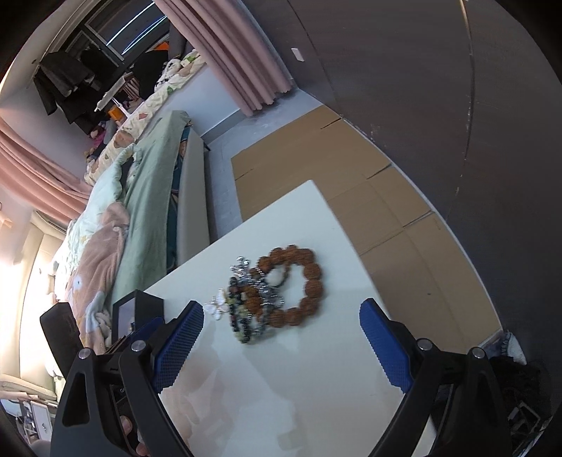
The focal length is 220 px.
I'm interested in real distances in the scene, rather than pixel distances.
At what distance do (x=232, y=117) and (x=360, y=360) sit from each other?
178.6 centimetres

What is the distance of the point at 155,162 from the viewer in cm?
77.6

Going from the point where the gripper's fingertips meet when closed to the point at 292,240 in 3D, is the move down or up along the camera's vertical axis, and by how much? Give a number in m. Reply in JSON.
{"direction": "up", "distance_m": 0.037}

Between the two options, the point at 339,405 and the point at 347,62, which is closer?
the point at 339,405

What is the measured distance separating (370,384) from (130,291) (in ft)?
1.732

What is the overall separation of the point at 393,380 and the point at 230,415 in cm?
22.9

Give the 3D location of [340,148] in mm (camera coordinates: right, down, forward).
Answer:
(277, -430, 916)

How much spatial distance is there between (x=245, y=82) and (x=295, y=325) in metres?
1.538

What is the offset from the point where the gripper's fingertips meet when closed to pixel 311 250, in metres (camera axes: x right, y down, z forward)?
(0.031, -0.027, 0.099)

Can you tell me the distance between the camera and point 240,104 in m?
1.305

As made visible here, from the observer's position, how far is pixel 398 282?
0.573m

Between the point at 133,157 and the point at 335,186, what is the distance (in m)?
0.965

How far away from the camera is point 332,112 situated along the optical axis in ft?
3.510

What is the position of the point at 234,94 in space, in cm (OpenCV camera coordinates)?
(-31.7, -100.6, 121.8)

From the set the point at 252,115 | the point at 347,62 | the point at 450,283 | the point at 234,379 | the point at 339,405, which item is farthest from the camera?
the point at 252,115

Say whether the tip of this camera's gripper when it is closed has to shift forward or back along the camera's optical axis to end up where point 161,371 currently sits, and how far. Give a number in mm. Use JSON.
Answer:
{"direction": "back", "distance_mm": 67}

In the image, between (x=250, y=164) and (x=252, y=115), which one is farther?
(x=252, y=115)

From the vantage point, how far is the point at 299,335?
0.206 m

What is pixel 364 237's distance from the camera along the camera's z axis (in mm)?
691

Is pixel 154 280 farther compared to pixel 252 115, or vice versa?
pixel 252 115

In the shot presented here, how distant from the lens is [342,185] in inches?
32.37

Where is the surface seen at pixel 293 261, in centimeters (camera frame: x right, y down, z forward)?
(1.4, 2.2, 23.6)

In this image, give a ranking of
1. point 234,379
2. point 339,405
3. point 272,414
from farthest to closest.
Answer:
point 234,379, point 272,414, point 339,405

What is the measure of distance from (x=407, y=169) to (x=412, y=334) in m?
0.563

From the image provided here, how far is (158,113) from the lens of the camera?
1.256 metres

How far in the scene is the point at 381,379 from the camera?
14.8 centimetres

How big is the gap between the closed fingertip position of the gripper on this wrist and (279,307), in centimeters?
10.9
